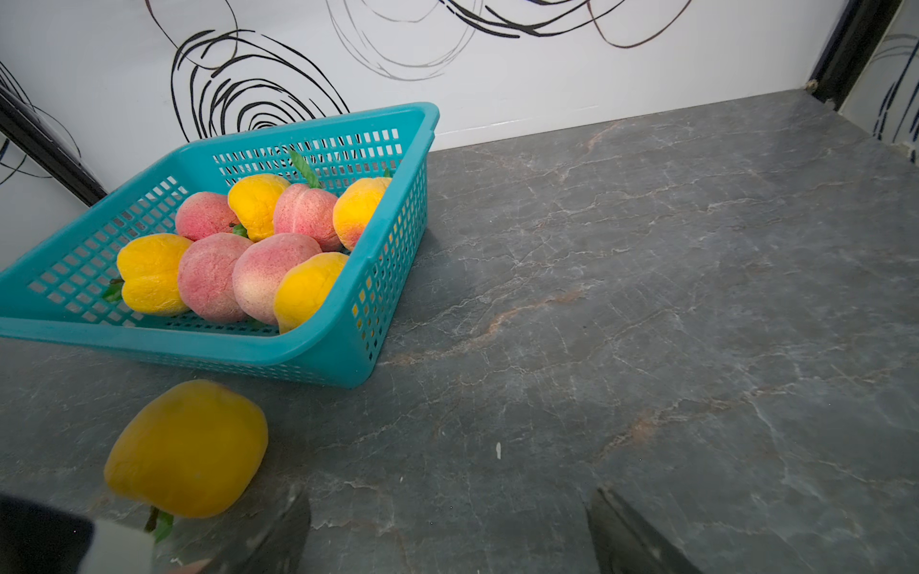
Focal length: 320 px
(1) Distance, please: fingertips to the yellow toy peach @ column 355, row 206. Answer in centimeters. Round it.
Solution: 24 cm in a straight line.
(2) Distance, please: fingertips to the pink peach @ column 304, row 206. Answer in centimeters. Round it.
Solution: 29 cm in a straight line.
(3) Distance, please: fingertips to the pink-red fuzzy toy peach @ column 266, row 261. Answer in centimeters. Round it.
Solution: 23 cm in a straight line.
